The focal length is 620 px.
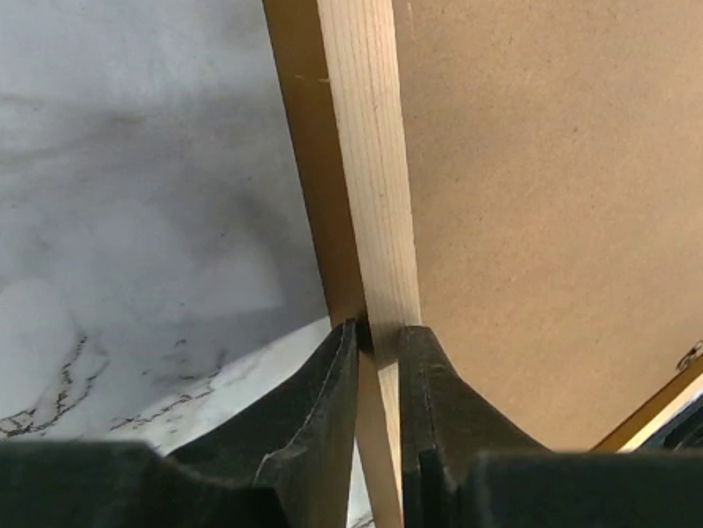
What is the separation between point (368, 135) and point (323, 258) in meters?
0.039

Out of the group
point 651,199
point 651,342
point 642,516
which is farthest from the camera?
point 651,342

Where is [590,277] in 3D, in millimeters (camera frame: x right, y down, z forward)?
(83, 5, 209)

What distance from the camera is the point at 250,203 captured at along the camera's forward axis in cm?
13.4

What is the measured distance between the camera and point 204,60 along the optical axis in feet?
0.375

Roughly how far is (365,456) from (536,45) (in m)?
0.129

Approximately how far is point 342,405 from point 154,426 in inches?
2.37

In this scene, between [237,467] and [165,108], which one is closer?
[237,467]

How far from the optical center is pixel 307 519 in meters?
0.064

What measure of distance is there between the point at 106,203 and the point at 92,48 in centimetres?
2.7

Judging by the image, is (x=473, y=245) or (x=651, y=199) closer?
(x=473, y=245)

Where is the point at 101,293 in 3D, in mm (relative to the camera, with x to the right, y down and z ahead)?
(-48, 6, 124)

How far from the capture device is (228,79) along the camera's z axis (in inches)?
4.66

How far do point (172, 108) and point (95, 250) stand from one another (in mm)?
30

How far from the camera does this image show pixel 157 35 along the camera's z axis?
108mm

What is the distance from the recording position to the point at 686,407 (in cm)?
39.9

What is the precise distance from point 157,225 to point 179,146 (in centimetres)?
1.6

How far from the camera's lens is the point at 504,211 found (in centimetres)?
16.6

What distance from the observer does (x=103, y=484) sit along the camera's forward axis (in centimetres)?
3.4

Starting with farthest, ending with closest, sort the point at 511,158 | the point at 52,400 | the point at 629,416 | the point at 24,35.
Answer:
the point at 629,416, the point at 511,158, the point at 52,400, the point at 24,35

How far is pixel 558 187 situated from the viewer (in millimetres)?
174

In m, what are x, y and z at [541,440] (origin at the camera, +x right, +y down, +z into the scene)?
(0.079, 0.074, 0.252)

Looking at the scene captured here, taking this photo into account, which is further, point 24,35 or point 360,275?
point 360,275
